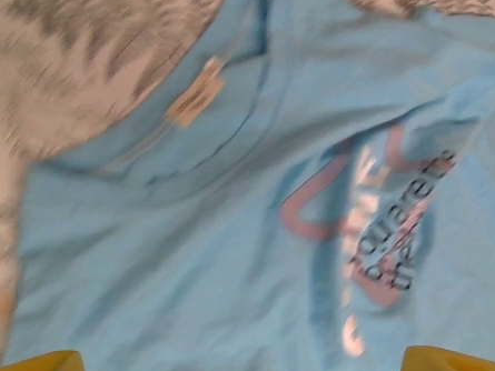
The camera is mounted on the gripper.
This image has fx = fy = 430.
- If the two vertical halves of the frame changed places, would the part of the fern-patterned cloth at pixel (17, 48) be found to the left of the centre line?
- no
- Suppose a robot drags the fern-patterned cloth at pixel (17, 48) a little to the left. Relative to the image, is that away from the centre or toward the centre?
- away from the centre
